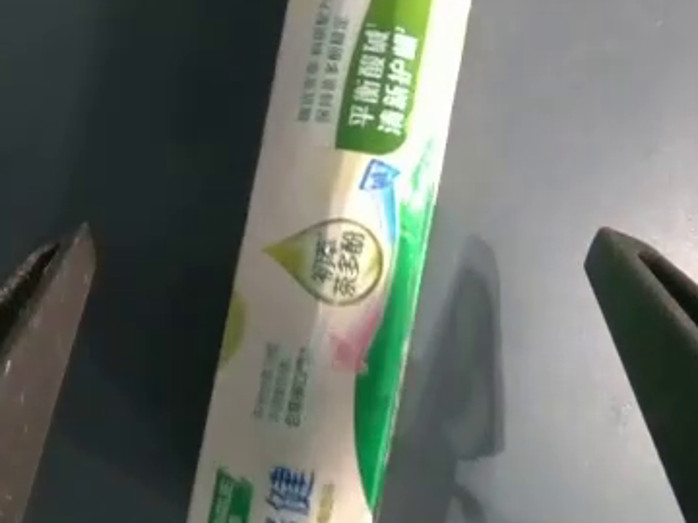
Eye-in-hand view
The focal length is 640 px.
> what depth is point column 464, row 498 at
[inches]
approx. 6.4in
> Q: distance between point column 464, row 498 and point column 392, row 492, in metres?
approx. 0.018m
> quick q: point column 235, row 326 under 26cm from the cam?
yes
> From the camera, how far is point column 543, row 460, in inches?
approx. 6.4in
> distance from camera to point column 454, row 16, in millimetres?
approx. 128mm
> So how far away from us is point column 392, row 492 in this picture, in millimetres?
approx. 165mm
